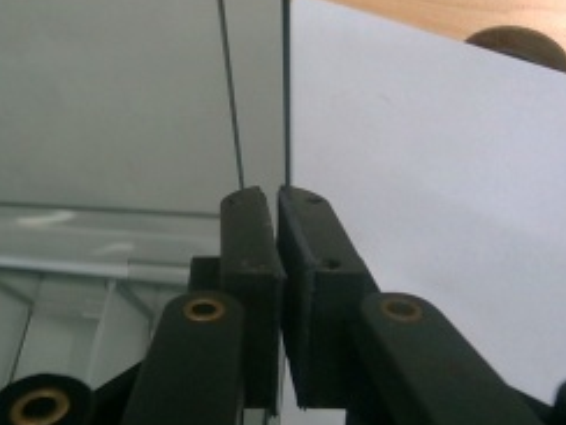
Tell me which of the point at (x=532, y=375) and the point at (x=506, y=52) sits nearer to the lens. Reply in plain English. The point at (x=532, y=375) is nearer.
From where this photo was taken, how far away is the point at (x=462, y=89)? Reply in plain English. Estimated at 21.9 centimeters.
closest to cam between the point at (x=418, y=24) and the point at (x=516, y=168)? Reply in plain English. That would be the point at (x=516, y=168).
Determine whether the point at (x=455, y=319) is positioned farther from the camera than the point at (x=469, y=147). no
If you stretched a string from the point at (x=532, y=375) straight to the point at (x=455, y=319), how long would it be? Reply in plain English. approx 2.7 centimeters
